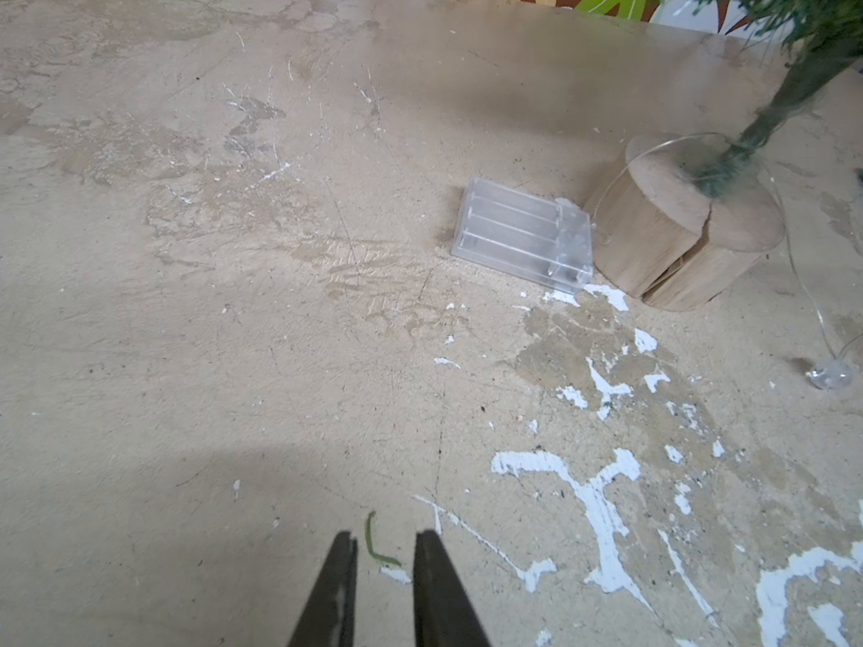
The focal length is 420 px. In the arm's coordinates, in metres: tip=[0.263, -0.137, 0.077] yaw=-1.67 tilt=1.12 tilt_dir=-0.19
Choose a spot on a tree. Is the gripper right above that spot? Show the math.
Tree: at (853, 0)
Where the gripper would land: (350, 592)
Offset right in the image: about 0.162 m
Offset up in the image: about 0.165 m
Image right, in the arm's axes = (cos(yaw), sin(yaw)) = (cos(-1.67), sin(-1.67)) = (-0.099, -0.995)
Image up, in the arm's axes = (-sin(yaw), cos(yaw)) = (0.995, -0.099)
Move = offset right * image right + offset up * image up = 0.162 * (-0.099, -0.995) + 0.165 * (0.995, -0.099) = (0.148, -0.178) m
New position = tip + move = (0.263, -0.137) + (0.148, -0.178) = (0.411, -0.315) m
Length of the move = sqrt(0.148^2 + (-0.178)^2) = 0.231 m
Lined up (within 0.02 m)? 0.231 >= 0.02, so no
